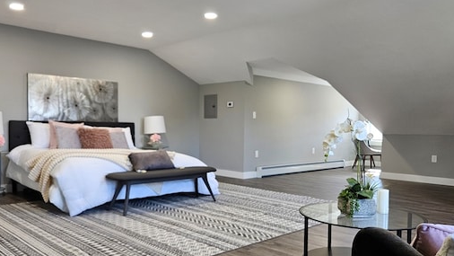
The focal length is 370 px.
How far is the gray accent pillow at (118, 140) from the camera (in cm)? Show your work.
Opposite edges: (109, 130), (129, 147)
Real size ≈ 39.6 cm
Size in pixels = √((129 − 109)² + (147 − 130)²) = 26 px
Depth = focal length × real size / size in pixels = 370 × 39.6 / 26 = 563.5 cm
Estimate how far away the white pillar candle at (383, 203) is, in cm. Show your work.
Opposite edges: (383, 188), (383, 214)
Real size ≈ 16.5 cm
Size in pixels = 214 − 188 = 26 px
Depth = focal length × real size / size in pixels = 370 × 16.5 / 26 = 234.8 cm
